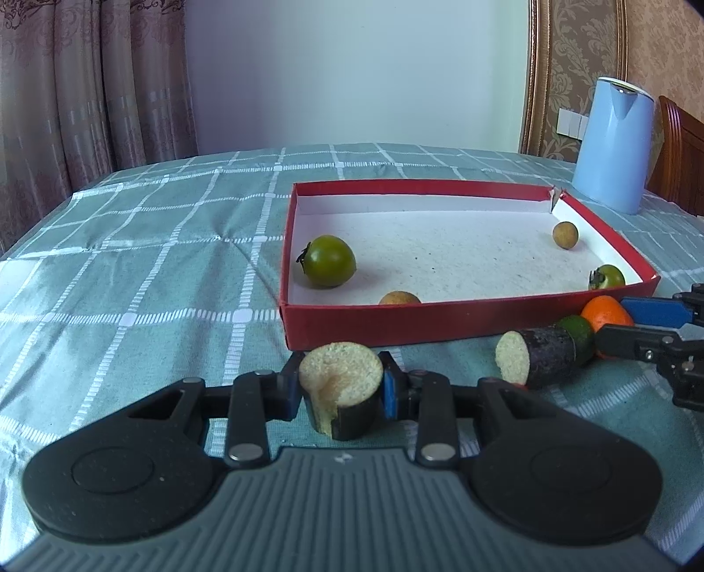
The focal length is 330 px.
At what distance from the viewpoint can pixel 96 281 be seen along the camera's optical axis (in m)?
0.23

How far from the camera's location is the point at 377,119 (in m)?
1.06

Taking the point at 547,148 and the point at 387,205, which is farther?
the point at 547,148

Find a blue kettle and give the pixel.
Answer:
[614, 145]

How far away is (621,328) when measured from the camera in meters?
0.14

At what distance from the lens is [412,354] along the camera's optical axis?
0.18 meters

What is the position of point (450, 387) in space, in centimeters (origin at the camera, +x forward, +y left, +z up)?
(9.1, -3.2, -3.3)

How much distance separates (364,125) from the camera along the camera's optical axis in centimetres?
107.6

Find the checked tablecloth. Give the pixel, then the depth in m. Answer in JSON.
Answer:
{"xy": [131, 263], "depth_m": 0.259}

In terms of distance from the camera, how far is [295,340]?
0.18m

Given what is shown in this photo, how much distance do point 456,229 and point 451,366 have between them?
171 millimetres

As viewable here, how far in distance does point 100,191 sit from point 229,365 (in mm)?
486

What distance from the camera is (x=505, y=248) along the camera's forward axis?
28.2 cm

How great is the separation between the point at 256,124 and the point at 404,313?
46.63 inches

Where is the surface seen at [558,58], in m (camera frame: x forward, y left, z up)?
(0.704, -0.700, 0.714)

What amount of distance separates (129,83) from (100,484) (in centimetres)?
109.9

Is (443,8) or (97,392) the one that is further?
(443,8)

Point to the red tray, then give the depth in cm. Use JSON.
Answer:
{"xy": [440, 325], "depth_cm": 17.8}

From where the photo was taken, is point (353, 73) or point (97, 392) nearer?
point (97, 392)

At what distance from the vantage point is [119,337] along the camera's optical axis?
0.605ft
